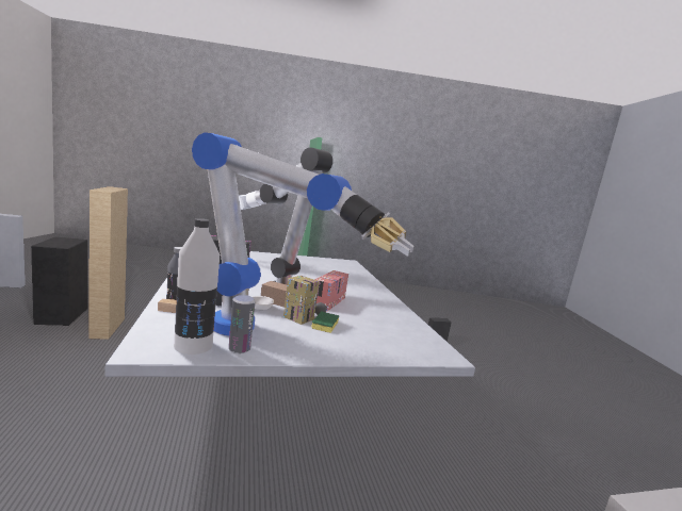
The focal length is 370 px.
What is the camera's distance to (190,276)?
81.2cm

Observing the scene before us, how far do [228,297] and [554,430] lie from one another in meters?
2.070

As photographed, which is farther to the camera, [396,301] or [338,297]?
[396,301]

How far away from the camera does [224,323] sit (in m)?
0.963

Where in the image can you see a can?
(241,324)

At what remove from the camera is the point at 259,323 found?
1.078 m

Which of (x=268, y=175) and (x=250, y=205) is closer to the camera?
(x=268, y=175)

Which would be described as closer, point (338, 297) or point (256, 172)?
point (256, 172)

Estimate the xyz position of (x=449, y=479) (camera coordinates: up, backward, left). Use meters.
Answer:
(-0.984, -1.609, -0.474)

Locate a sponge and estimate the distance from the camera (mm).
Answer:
(325,322), 1096 mm

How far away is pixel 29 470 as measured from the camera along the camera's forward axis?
135.6cm

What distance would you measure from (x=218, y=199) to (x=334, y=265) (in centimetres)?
103.0

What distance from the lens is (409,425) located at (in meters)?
1.936

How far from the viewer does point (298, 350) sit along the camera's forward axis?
0.947 m

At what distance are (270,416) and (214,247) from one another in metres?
1.300

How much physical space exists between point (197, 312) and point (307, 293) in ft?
1.135

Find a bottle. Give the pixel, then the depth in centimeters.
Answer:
(196, 292), 82.2 centimeters

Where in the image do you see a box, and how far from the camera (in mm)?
[331, 289], 1242 mm

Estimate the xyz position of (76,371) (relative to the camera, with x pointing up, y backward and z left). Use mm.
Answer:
(-622, -1973, 1424)

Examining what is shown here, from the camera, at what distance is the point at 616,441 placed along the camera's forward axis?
2067 mm

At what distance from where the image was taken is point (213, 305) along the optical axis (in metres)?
0.864
